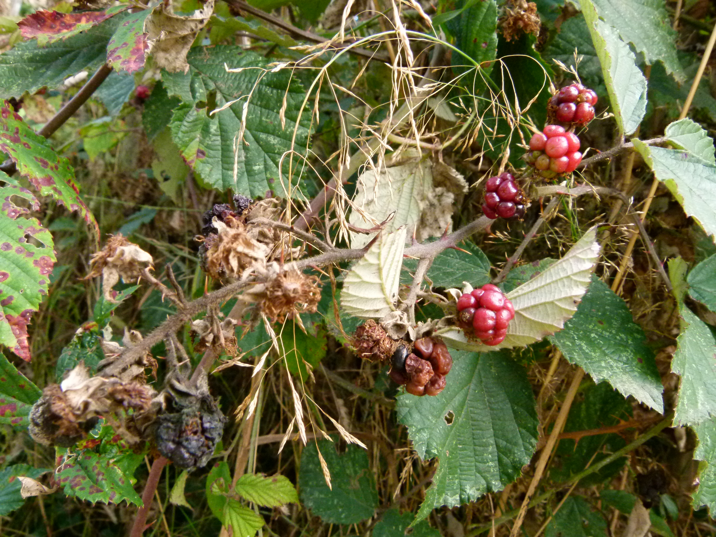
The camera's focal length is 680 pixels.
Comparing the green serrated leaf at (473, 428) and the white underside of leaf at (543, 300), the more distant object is the green serrated leaf.
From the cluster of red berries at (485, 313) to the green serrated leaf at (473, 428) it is 6 cm.
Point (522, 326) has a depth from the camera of 20 cm.
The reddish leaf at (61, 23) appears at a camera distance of 24 cm.
